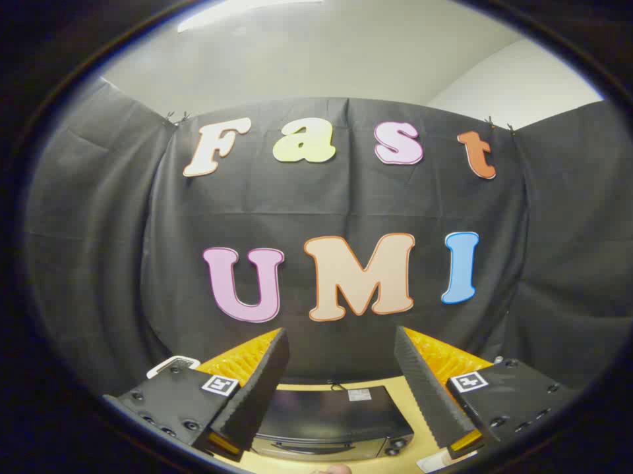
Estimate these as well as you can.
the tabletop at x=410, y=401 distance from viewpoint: 46 centimetres
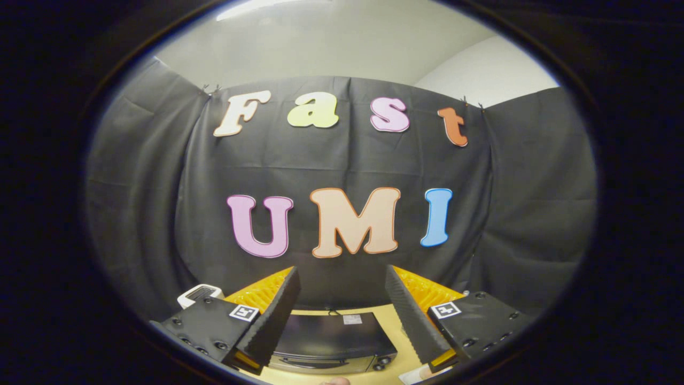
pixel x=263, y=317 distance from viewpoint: 6 centimetres
